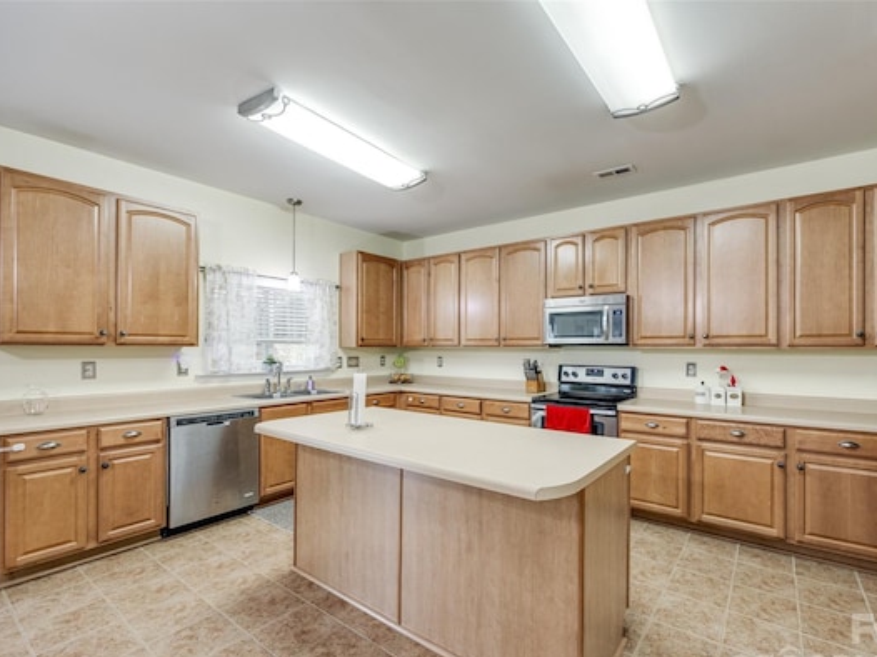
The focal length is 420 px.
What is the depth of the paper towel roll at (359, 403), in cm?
218.9
